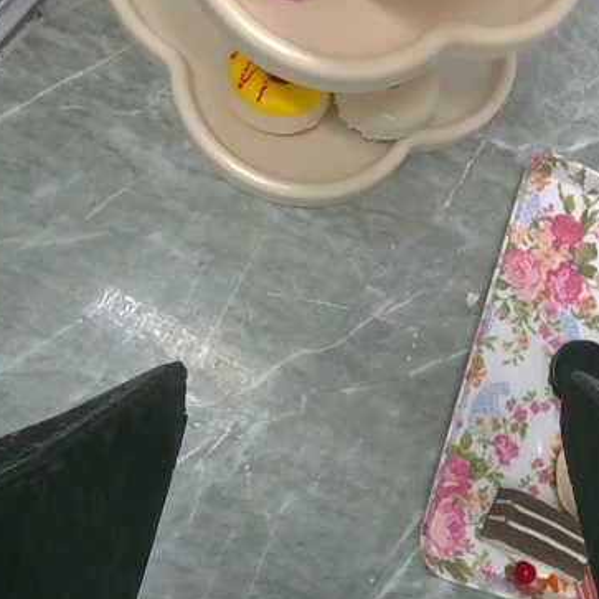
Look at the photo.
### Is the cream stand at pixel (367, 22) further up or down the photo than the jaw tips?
Up.

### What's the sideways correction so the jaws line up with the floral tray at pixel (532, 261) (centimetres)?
Right: 9.8 centimetres.

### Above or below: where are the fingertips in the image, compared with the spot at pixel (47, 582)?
Above.

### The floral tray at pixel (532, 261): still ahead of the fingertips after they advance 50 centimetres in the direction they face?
Nope.

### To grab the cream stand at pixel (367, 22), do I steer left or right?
Left.

